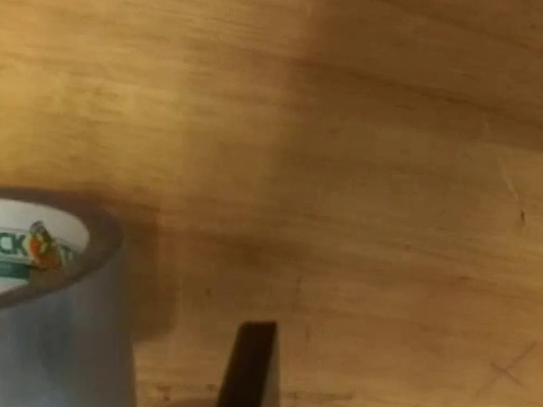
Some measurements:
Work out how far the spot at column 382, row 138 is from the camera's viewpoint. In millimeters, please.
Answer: 207 millimeters from the camera.
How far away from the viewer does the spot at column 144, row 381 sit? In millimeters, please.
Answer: I'd estimate 226 millimeters.
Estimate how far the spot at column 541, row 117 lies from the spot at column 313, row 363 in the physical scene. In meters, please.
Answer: Just about 0.092 meters.
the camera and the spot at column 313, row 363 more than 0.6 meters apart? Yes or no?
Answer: No.
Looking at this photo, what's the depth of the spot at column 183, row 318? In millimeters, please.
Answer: Roughly 220 millimeters.
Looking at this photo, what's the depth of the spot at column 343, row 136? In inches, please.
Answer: Maybe 8.1 inches.
